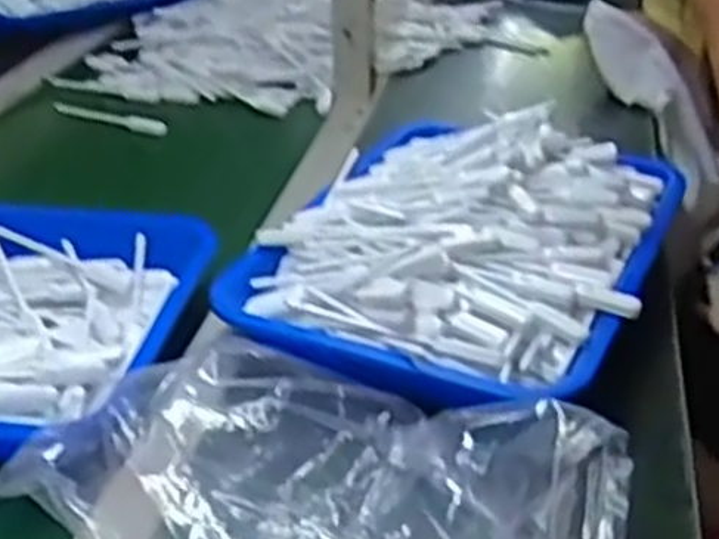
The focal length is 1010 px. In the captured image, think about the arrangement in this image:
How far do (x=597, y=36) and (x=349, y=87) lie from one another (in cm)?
27.4

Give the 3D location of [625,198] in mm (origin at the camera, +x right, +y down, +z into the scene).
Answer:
(209, -56, 785)

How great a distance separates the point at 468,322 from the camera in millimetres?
646

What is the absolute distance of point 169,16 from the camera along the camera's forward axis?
122.9 cm

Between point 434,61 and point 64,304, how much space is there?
0.583m

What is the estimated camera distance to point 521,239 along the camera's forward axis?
0.705 meters

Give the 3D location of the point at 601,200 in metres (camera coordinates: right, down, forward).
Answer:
(0.184, -0.053, 0.760)

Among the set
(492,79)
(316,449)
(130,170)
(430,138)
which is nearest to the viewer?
(316,449)

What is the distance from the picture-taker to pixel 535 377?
0.637 m

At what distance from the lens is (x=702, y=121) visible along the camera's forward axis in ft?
3.543

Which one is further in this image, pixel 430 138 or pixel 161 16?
pixel 161 16

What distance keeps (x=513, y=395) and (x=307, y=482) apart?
0.426 ft

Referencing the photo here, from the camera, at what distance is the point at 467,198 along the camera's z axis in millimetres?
725

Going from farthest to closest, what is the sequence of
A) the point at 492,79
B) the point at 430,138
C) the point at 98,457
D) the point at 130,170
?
the point at 492,79 → the point at 130,170 → the point at 430,138 → the point at 98,457

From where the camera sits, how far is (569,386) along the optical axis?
0.617 meters

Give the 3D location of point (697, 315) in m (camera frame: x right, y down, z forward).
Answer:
(0.343, 0.047, 1.011)

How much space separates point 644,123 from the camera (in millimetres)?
1068

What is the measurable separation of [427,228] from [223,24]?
0.572m

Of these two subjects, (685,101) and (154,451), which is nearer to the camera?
(154,451)

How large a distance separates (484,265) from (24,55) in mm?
717

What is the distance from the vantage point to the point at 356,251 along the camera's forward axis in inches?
27.83

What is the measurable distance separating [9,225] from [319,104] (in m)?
0.396

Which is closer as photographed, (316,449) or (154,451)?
(154,451)
